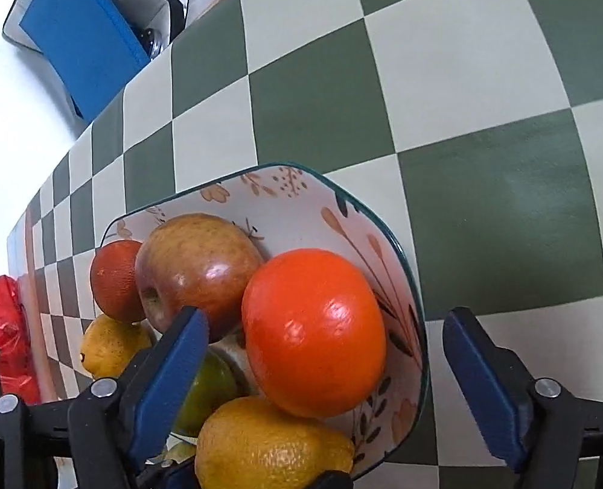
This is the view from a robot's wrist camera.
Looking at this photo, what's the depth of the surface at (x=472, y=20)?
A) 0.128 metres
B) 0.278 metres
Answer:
A)
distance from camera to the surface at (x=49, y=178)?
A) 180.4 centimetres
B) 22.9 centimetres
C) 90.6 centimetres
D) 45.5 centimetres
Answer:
D)
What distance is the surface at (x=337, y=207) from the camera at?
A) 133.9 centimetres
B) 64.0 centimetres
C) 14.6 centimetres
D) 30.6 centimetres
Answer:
C)
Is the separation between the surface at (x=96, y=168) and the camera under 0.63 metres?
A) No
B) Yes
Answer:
B)
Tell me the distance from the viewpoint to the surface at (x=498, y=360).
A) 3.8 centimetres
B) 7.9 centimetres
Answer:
B)
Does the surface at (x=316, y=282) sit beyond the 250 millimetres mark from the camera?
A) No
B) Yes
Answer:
A)
